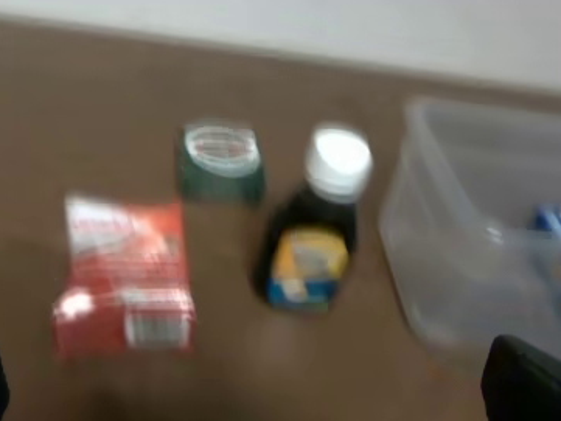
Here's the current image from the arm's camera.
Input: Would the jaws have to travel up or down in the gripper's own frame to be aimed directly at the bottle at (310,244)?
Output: down
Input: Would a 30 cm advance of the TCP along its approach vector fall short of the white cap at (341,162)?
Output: no
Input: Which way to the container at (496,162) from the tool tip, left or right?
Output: right
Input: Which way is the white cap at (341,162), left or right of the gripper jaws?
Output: right
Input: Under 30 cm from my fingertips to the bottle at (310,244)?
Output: yes
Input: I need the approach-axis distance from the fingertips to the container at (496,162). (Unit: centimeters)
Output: 25.5 cm
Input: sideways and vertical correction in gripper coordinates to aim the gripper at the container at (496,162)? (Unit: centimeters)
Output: 18.6 cm right / 6.9 cm down
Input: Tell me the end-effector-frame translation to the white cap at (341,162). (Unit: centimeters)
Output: 5.1 cm right / 2.3 cm down / 14.8 cm forward
